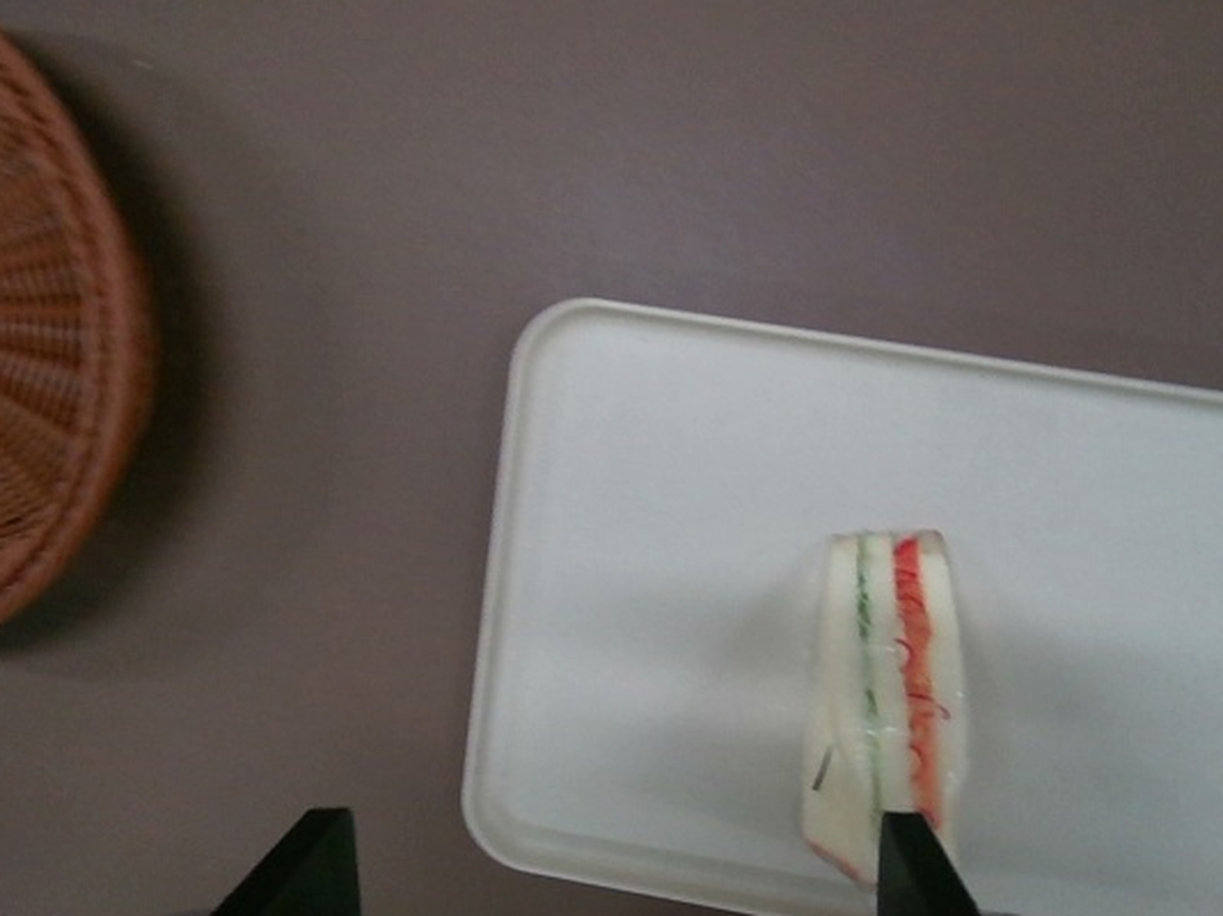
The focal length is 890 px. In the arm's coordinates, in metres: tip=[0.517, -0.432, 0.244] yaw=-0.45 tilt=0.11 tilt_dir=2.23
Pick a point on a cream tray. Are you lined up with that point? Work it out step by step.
Cream tray: at (640, 550)
Spot straight below the gripper: (714, 593)
Offset right in the image ≈ -0.034 m
Offset up in the image ≈ 0.019 m
Image right, in the arm's axes = (cos(yaw), sin(yaw)) = (cos(-0.45), sin(-0.45)) = (0.900, -0.435)
Image up, in the arm's axes = (-sin(yaw), cos(yaw)) = (0.435, 0.900)
Move = offset right · image right + offset up · image up = -0.034 · (0.900, -0.435) + 0.019 · (0.435, 0.900) = (-0.022, 0.032) m
New position = tip + move = (0.517, -0.432) + (-0.022, 0.032) = (0.495, -0.400) m
Length of the move = √((-0.022)² + 0.032²) = 0.039 m
Lined up (within 0.02 m)? 0.039 ≥ 0.02, so no
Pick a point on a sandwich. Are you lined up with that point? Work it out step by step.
Sandwich: at (889, 722)
Spot straight below the gripper: (714, 593)
Offset right in the image ≈ 0.072 m
Offset up in the image ≈ -0.043 m
Image right, in the arm's axes = (cos(yaw), sin(yaw)) = (cos(-0.45), sin(-0.45)) = (0.900, -0.435)
Image up, in the arm's axes = (-sin(yaw), cos(yaw)) = (0.435, 0.900)
Move = offset right · image right + offset up · image up = 0.072 · (0.900, -0.435) + (-0.043) · (0.435, 0.900) = (0.046, -0.070) m
New position = tip + move = (0.517, -0.432) + (0.046, -0.070) = (0.563, -0.502) m
Length of the move = √(0.046² + (-0.070)²) = 0.084 m
Lined up (within 0.02 m)? 0.084 ≥ 0.02, so no
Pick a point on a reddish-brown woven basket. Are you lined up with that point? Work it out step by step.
Reddish-brown woven basket: at (33, 367)
Spot straight below the gripper: (714, 593)
Offset right in the image ≈ -0.308 m
Offset up in the image ≈ 0.106 m
Image right, in the arm's axes = (cos(yaw), sin(yaw)) = (cos(-0.45), sin(-0.45)) = (0.900, -0.435)
Image up, in the arm's axes = (-sin(yaw), cos(yaw)) = (0.435, 0.900)
Move = offset right · image right + offset up · image up = -0.308 · (0.900, -0.435) + 0.106 · (0.435, 0.900) = (-0.231, 0.229) m
New position = tip + move = (0.517, -0.432) + (-0.231, 0.229) = (0.286, -0.203) m
Length of the move = √((-0.231)² + 0.229²) = 0.325 m
Lined up (within 0.02 m)? 0.325 ≥ 0.02, so no
